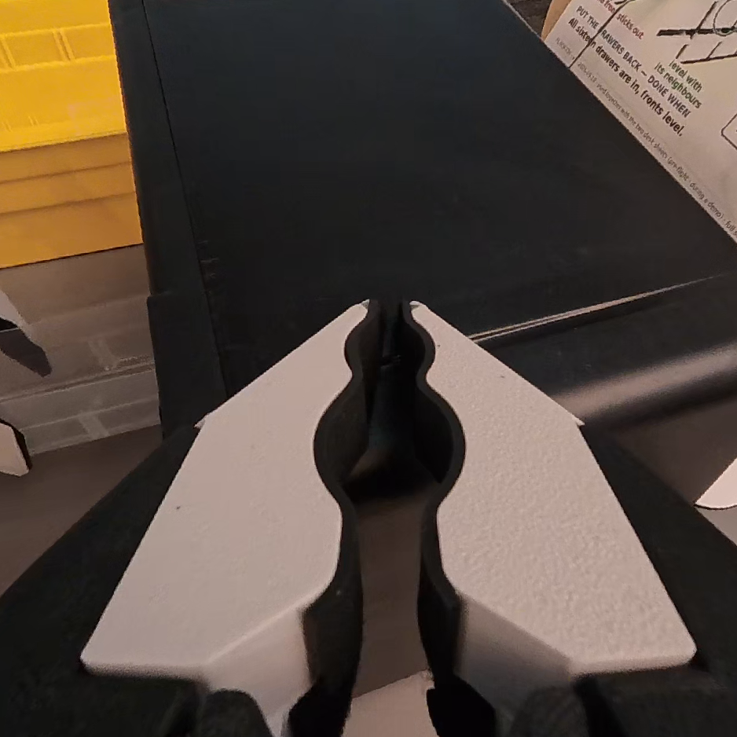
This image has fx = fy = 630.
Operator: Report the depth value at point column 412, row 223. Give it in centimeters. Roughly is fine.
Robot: It's about 18 centimeters away.
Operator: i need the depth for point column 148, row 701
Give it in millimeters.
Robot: 63 millimeters, roughly.
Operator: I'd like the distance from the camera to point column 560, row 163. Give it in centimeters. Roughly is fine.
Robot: 20 centimeters.
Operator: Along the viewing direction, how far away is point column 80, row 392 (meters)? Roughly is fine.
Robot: The camera is 0.33 meters from point column 80, row 392.
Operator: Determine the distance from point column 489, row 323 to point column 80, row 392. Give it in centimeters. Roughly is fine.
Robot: approx 25 centimeters
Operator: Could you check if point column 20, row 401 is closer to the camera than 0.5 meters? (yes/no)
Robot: yes
